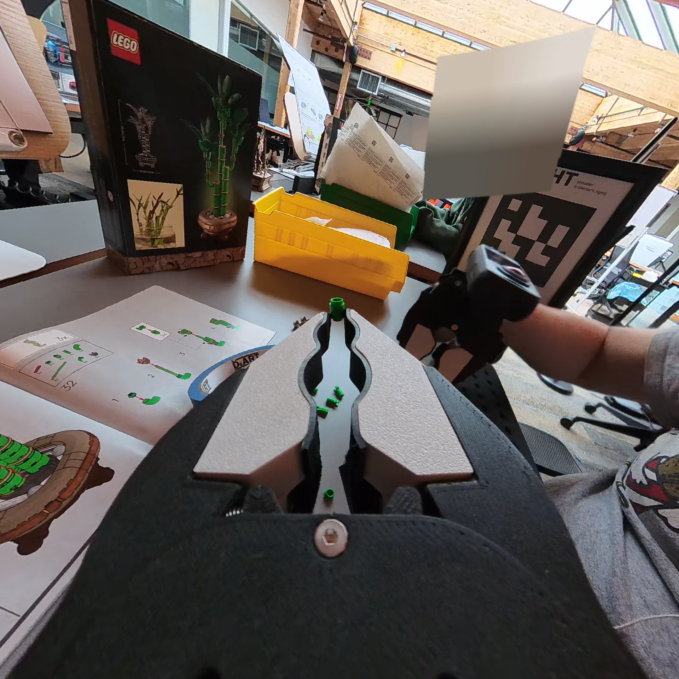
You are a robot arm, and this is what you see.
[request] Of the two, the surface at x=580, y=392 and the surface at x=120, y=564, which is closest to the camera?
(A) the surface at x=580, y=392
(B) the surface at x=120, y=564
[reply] B
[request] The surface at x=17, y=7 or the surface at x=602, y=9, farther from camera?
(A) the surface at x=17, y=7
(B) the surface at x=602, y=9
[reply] B
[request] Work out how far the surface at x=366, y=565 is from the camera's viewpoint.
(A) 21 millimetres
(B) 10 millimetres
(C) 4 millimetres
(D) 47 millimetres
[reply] D
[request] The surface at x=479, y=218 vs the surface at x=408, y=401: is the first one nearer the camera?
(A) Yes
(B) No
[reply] B
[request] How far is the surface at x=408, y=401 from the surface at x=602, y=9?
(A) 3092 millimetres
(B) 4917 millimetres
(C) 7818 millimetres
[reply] C
